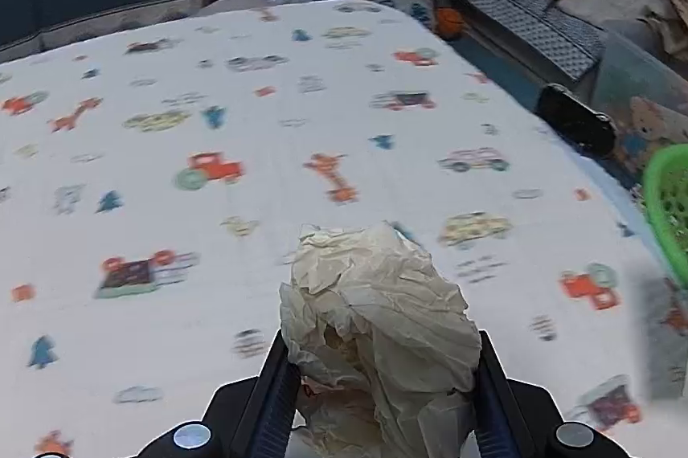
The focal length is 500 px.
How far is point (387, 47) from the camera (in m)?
0.47
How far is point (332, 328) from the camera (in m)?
0.10
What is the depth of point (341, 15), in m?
0.52
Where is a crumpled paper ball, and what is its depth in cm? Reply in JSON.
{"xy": [380, 357], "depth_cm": 9.1}
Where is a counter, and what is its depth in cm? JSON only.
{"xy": [75, 188], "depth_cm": 28.2}
